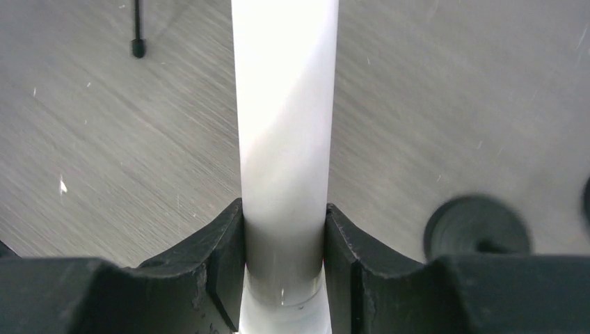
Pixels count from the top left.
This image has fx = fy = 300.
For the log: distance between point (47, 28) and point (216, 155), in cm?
26.3 centimeters.
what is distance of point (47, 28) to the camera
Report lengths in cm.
36.3 centimeters.
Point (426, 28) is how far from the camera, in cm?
33.7 centimeters.
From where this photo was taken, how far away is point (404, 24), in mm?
339 millimeters.
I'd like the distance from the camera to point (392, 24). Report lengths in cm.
34.0 centimeters.
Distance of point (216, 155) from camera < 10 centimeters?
No.
